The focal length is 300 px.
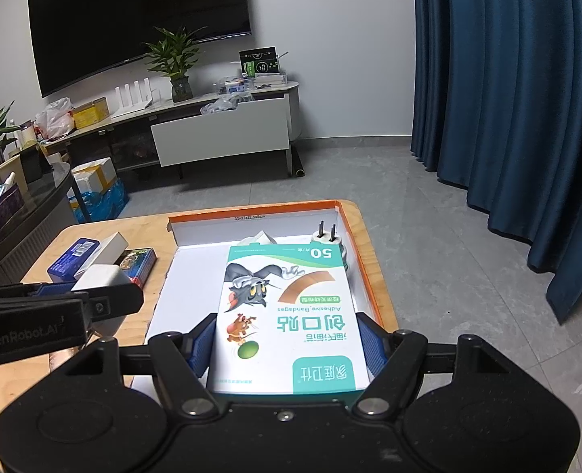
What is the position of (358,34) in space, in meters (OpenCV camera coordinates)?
(0.378, -1.125, 1.365)

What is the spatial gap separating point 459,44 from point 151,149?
156.4cm

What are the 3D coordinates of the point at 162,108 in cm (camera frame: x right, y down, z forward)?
(-60.9, -61.8, 126.0)

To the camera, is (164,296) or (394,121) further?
(394,121)

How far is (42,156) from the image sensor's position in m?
0.68

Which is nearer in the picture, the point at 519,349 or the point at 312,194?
the point at 519,349

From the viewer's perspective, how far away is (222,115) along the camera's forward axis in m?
1.20

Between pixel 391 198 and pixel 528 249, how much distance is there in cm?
65.6

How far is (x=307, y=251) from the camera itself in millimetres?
160

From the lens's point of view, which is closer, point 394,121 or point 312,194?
point 312,194

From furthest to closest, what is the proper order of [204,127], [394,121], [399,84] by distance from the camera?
[394,121] → [399,84] → [204,127]

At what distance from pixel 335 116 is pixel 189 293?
161.7 cm

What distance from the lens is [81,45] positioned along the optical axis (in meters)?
1.18

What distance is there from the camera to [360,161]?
161.6 centimetres

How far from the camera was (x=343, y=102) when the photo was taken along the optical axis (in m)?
1.63

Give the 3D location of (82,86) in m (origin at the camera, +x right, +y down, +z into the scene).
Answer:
(-1.296, -0.958, 1.376)

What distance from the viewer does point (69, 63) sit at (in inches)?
48.30

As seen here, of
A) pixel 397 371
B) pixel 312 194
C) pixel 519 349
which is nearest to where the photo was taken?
pixel 397 371

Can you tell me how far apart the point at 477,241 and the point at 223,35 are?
1.55m

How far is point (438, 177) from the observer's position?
1.42 metres

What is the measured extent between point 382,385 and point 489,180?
1.31 meters

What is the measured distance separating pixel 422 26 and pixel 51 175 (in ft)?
5.67

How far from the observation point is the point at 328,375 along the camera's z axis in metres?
0.10
